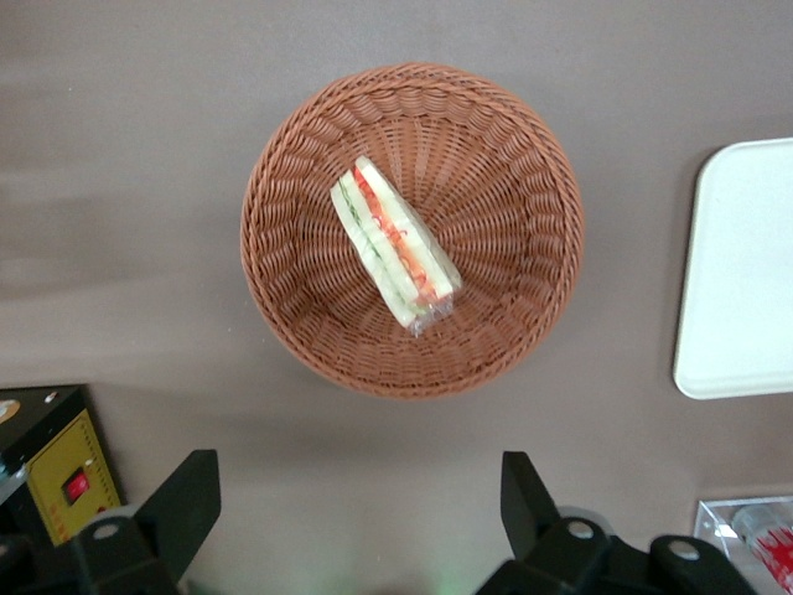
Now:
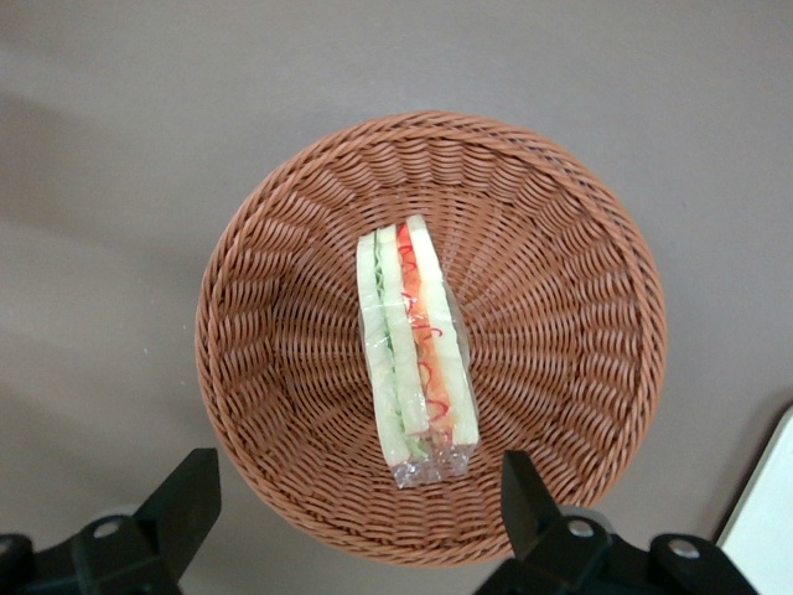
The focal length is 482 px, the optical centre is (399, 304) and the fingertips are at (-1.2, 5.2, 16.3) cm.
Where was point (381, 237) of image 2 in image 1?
[343, 182]
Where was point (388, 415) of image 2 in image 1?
[392, 298]
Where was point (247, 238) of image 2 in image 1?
[263, 197]
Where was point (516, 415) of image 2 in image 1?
[492, 263]
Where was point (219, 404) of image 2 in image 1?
[277, 319]
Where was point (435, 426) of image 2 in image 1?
[422, 292]
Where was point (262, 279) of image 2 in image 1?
[281, 222]
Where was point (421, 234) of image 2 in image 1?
[370, 170]
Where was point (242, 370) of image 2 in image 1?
[286, 289]
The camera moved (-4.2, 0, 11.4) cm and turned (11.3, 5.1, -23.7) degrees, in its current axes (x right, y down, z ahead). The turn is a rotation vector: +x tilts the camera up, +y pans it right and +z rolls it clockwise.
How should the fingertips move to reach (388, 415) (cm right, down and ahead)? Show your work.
Same point in image 1: (392, 298)
Lens distortion: small
With the camera's turn undone = (392, 298) rotated by (-11.3, -5.1, 23.7) degrees = (333, 380)
Disparity in x = 333 - 388 = -55 px
Pixels from centre = 333 - 399 = -66 px
Depth = (focal length × move right - pixels from centre × move ahead) / disparity = (482 × (-4.2) - (-66) × 11.4) / (-55) = (-2024.4 - (-752.4)) / (-55) = -1272 / (-55) = 23.1 cm
Right of the camera = (x - centre x) × depth / focal length = (388 - 399) × 23.1 / 482 = -0.5 cm
Down from the camera = (y - centre y) × depth / focal length = (415 - 304) × 23.1 / 482 = 5.3 cm
Offset = (right, down, depth) - fingertips = (-0.5, 5.3, 23.1) - (-1.2, 5.2, 16.3) = (0.7, 0.1, 6.8) cm
Would closing now pinch that exact spot? no
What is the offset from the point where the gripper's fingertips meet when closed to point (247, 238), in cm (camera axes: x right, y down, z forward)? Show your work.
Same point in image 1: (263, 197)
Lens distortion: too large to triangulate
Depth ≈ 29.2 cm
Right of the camera = (x - centre x) × depth / focal length = (247 - 399) × 29.2 / 482 = -9.2 cm
Down from the camera = (y - centre y) × depth / focal length = (238 - 304) × 29.2 / 482 = -4.0 cm
Offset = (right, down, depth) - fingertips = (-9.2, -4.0, 29.2) - (-1.2, 5.2, 16.3) = (-8.0, -9.2, 12.9) cm
Would closing now pinch that exact spot? no
